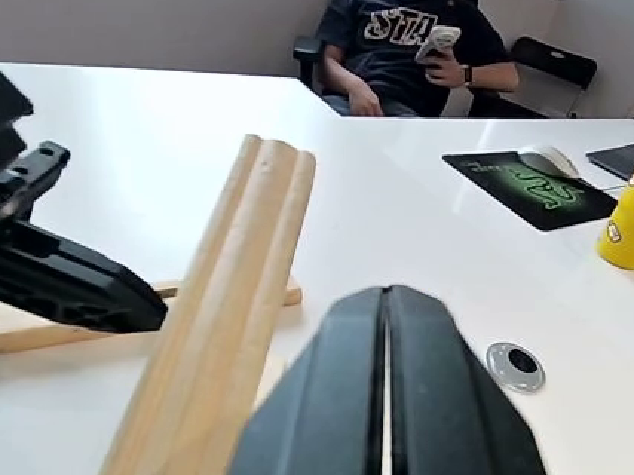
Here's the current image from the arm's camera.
1. State how much farther from the camera the point at [404, 131] is than the point at [391, 232]. In millimeters, please. Reply in plain English.
The depth of the point at [404, 131] exceeds that of the point at [391, 232] by 314 millimetres.
2. Looking at this photo, what's the depth of the point at [351, 5] (millimeters)? Reply in plain English.
In camera coordinates, the point at [351, 5] has a depth of 1506 millimetres.
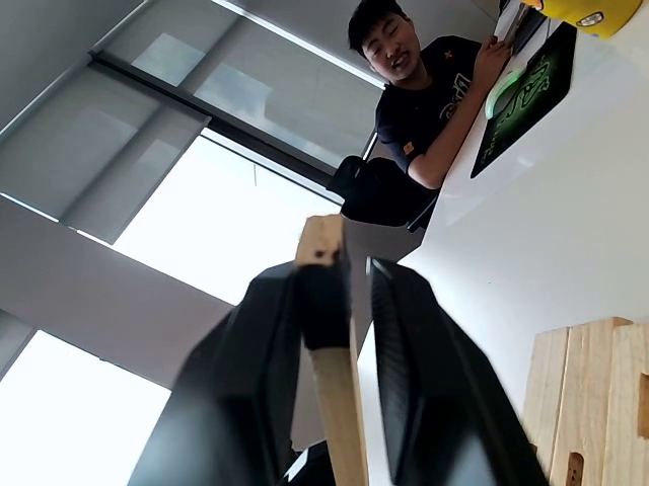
3. State how much farther from the camera the point at [10, 129] is than the point at [638, 26]. In millimeters, please. Reply in plain English.
The depth of the point at [10, 129] exceeds that of the point at [638, 26] by 1439 millimetres.
4. Looking at this photo, what's the depth of the point at [169, 171] (millimeters)? Reply in plain English.
In camera coordinates, the point at [169, 171] has a depth of 1996 millimetres.
